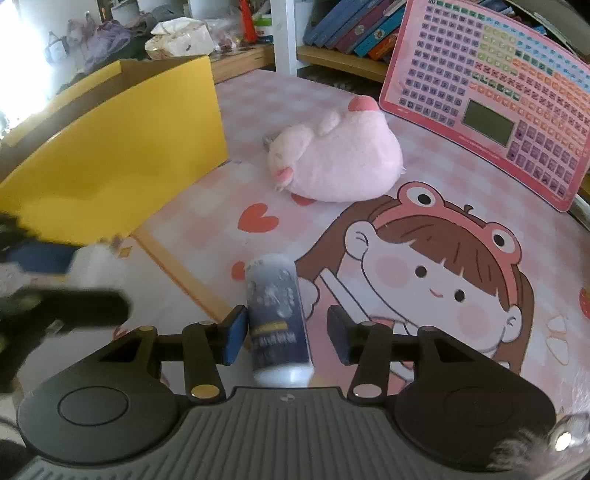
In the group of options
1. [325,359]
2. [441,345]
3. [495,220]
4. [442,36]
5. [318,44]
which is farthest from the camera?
[318,44]

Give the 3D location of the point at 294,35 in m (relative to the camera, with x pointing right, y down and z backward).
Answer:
(0.016, -0.384, -0.397)

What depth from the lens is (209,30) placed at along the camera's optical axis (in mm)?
417

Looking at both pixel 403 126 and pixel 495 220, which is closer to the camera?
pixel 495 220

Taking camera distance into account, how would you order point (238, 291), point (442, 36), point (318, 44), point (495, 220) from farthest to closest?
point (318, 44), point (442, 36), point (495, 220), point (238, 291)

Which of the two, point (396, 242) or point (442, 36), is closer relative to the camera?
point (396, 242)

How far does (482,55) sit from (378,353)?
39.1cm

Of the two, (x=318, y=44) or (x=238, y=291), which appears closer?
(x=238, y=291)

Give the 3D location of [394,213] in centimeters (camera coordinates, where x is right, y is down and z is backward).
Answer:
(9.6, -2.8, -22.9)

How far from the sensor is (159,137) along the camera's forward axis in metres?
0.20

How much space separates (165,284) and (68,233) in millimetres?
96

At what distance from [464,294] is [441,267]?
29 mm

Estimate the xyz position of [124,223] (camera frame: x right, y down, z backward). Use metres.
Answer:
(-0.146, -0.020, -0.219)

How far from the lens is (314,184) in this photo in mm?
207

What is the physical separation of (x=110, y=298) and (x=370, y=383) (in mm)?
104

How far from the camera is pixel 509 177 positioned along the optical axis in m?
0.26

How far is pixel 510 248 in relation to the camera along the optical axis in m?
0.20

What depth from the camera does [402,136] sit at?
0.31 metres

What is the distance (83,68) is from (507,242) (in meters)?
1.08

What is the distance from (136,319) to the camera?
0.588ft

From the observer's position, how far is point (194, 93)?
206 mm

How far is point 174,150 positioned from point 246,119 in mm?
152

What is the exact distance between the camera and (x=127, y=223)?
22.1cm
